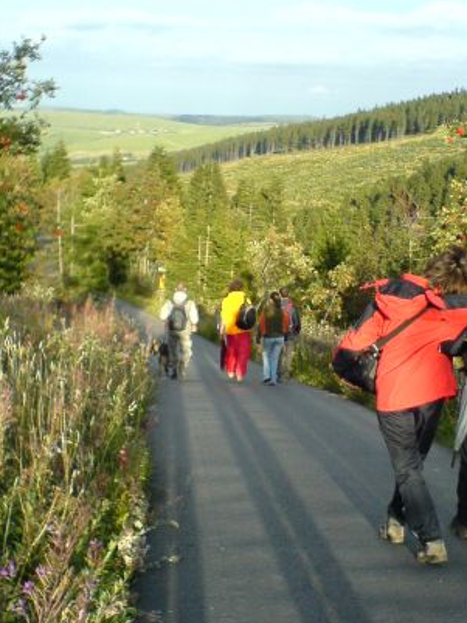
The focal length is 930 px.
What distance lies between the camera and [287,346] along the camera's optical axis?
18.9m

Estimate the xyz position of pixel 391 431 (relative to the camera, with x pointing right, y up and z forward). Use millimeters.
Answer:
(979, -744, 5738)

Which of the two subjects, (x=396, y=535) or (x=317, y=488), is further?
(x=317, y=488)

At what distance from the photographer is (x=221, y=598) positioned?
16.3ft

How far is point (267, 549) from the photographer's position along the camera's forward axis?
5.90 m

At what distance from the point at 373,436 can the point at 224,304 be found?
22.4ft

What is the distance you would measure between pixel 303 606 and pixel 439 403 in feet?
5.57

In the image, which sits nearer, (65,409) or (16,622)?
(16,622)

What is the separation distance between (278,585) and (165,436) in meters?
5.21

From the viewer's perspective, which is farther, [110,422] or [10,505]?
[110,422]

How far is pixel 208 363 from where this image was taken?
74.6 ft

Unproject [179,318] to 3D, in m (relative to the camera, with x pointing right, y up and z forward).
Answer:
(-1.02, -0.13, 17.47)

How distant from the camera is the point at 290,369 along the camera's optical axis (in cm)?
1976

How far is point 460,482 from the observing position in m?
6.18

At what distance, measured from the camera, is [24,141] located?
17.3 m

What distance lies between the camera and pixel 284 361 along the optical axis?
18938 mm

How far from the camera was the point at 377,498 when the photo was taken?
7.36 meters

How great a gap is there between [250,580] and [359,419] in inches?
279

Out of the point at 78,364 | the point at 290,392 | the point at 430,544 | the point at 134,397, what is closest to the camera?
the point at 430,544

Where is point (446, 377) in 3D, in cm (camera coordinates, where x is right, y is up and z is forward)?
(133, -41, 580)

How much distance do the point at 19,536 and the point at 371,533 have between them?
2.65 meters

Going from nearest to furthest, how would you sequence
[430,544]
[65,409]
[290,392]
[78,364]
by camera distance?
1. [430,544]
2. [65,409]
3. [78,364]
4. [290,392]

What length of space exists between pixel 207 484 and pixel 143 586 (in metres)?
2.64
